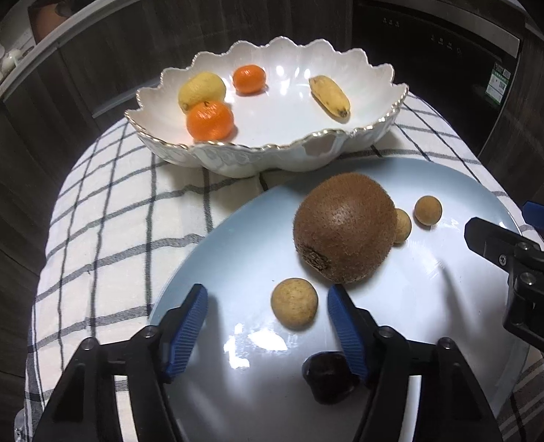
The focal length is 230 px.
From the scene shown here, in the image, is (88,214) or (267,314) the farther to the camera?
(88,214)

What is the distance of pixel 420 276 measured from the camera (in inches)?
5.05

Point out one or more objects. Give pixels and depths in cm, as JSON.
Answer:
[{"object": "white scalloped bowl", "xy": [365, 76], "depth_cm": 21.6}, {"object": "brown kiwi", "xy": [345, 226], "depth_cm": 10.0}, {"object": "pale blue plate", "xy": [255, 244], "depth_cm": 14.3}, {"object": "lemon", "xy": [201, 89], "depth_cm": 20.3}, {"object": "small banana", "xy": [329, 96], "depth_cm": 21.7}, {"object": "dark fruit", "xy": [329, 380], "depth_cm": 8.2}]

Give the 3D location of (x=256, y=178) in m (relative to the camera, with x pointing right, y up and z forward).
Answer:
(-0.013, 0.037, 0.194)

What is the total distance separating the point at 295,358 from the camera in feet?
0.360

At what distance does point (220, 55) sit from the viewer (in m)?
0.265

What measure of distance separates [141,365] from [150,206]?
0.164 m

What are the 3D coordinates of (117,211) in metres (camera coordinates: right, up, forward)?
(-0.154, 0.011, 0.188)

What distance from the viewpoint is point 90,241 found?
17.0 cm

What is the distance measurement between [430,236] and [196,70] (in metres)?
0.341

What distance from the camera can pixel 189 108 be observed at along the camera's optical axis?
211mm

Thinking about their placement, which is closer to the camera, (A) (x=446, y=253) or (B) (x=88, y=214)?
(A) (x=446, y=253)

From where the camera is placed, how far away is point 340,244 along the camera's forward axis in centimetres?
10.0

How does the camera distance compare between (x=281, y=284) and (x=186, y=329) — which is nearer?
(x=186, y=329)

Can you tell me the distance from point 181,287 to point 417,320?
5.85 inches

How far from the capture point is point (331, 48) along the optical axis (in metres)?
0.244

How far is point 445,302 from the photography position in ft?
0.375

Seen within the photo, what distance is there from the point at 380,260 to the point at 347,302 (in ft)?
0.102
